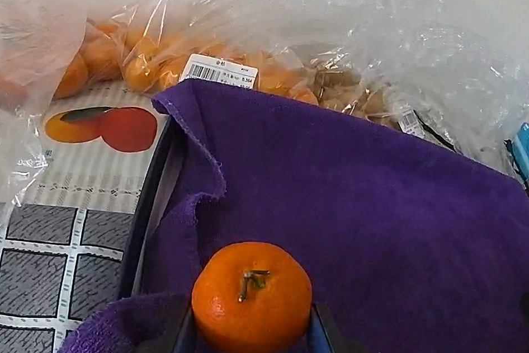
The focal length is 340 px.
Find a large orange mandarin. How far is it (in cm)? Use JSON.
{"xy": [251, 295], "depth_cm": 9.6}
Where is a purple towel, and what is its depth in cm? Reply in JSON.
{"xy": [423, 248], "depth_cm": 21.8}
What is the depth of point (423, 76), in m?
0.296
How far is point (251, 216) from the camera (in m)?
0.196
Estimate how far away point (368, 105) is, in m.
0.269
